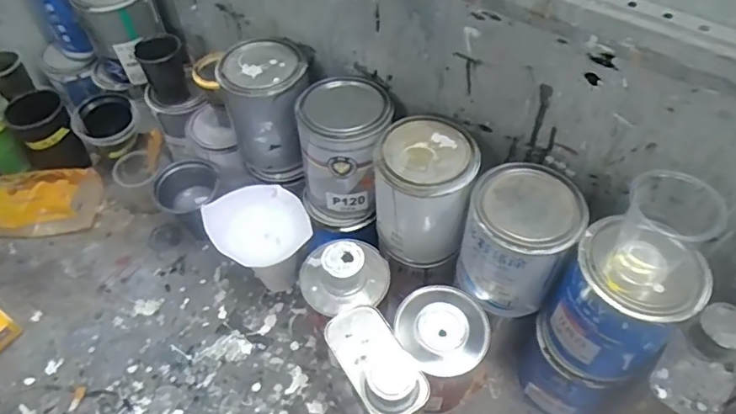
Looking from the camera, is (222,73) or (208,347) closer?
(222,73)

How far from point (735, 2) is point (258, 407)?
0.622 meters

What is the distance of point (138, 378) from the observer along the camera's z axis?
700 millimetres

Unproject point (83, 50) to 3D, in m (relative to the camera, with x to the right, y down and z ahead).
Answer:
(-0.452, -0.250, 0.872)

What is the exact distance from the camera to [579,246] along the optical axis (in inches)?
19.46

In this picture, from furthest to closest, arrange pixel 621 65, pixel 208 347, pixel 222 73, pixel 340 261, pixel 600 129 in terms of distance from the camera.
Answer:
pixel 208 347 → pixel 222 73 → pixel 340 261 → pixel 600 129 → pixel 621 65

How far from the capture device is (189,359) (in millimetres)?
710

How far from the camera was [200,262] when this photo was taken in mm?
805

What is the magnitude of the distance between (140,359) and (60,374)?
3.92 inches

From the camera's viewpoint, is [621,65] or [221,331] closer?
[621,65]

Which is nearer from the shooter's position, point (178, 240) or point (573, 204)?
point (573, 204)

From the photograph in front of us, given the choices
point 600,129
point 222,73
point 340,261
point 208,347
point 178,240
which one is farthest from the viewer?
point 178,240

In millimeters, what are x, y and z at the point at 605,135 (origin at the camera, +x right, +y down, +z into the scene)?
(215, -64, 495)

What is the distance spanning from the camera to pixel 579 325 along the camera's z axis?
20.20 inches

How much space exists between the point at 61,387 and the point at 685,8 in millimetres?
778

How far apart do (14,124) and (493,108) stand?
73.3 cm

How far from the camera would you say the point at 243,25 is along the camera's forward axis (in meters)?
0.733

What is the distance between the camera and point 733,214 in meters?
0.464

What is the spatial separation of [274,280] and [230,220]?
11.0 centimetres

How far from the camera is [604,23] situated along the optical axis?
0.392 meters

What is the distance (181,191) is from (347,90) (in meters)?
0.304

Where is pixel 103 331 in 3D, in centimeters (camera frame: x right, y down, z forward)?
(-35.7, 16.9, 73.9)

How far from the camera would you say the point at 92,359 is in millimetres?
719
